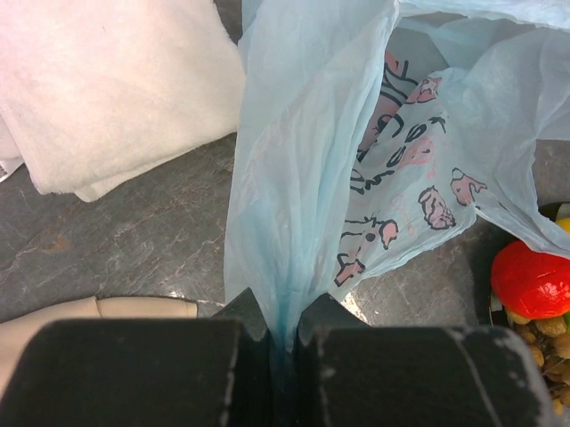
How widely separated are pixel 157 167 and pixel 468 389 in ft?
1.125

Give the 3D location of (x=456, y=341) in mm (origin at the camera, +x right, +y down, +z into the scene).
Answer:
(16, 12, 34)

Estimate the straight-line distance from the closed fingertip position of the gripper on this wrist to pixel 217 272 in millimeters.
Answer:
206

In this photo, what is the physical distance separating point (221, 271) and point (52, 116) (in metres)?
0.193

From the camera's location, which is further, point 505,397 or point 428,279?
point 428,279

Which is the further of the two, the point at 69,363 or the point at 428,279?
the point at 428,279

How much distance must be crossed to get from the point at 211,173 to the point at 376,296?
8.39 inches

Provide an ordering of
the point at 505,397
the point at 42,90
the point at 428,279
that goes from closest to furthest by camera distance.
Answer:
the point at 505,397, the point at 42,90, the point at 428,279

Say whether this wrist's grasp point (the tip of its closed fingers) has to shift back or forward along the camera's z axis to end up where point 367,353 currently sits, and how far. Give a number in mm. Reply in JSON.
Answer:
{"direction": "back", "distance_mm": 116}

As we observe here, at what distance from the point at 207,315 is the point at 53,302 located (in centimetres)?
13.6

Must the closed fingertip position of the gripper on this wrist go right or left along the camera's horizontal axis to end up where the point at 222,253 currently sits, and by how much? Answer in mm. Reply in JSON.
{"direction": "left", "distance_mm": 65}

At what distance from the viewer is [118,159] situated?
295 mm

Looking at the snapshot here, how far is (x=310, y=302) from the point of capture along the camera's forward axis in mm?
94

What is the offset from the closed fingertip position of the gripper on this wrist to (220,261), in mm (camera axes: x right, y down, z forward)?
(-66, 27, 192)

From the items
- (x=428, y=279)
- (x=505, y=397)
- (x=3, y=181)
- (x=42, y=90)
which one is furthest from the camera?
(x=428, y=279)

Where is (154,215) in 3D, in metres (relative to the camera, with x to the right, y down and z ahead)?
(-0.129, 0.001, 0.333)

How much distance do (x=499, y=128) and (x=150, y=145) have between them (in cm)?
30.5

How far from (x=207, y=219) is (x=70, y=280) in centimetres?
13.4

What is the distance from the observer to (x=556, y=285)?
30.8 centimetres

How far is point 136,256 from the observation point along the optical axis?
32.7cm

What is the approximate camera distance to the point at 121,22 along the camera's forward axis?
0.958 ft

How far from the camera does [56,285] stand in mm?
312

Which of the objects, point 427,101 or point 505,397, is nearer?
point 505,397

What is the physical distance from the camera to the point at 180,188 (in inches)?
13.35

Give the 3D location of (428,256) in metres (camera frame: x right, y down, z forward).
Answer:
(0.154, 0.046, 0.385)

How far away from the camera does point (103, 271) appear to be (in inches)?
12.61

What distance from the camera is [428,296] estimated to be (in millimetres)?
382
